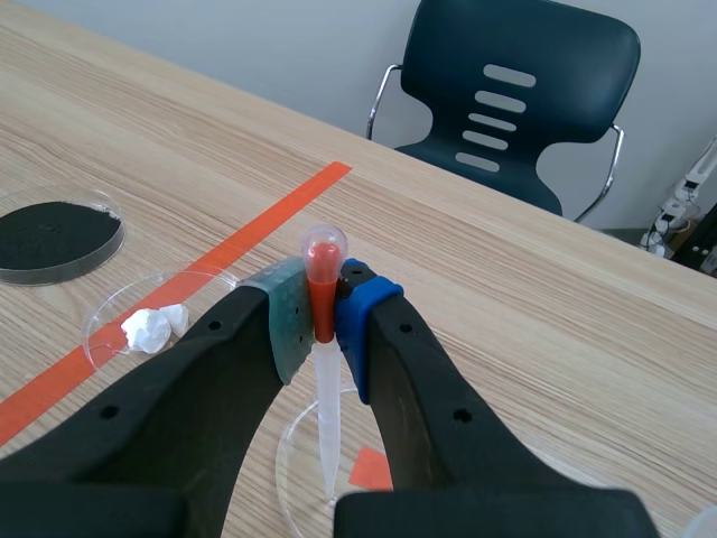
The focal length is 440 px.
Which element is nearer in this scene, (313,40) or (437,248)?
(437,248)

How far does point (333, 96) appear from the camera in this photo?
1127 mm

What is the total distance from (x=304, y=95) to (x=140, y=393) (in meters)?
1.161

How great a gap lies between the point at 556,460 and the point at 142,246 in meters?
0.287

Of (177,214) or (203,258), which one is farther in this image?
(177,214)

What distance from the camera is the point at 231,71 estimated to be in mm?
1067

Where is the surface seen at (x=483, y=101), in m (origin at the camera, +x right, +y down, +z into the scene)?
(0.257, -0.361, 0.953)

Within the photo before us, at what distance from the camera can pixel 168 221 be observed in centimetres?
32.0

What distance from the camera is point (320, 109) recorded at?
1150 millimetres

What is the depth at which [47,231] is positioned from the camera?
0.956ft

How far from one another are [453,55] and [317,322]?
3.051ft

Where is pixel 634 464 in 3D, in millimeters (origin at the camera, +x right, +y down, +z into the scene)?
(148, 108, 237)

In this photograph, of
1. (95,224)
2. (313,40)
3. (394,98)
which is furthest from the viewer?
(394,98)

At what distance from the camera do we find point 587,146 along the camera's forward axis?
133.0 cm

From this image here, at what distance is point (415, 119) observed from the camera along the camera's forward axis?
1.159 m

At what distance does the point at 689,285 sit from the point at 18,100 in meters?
0.628

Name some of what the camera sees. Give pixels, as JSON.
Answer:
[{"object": "clear petri dish", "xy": [294, 485]}, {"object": "clear plastic pipette", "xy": [326, 409]}]

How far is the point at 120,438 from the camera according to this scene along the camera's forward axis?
57 mm
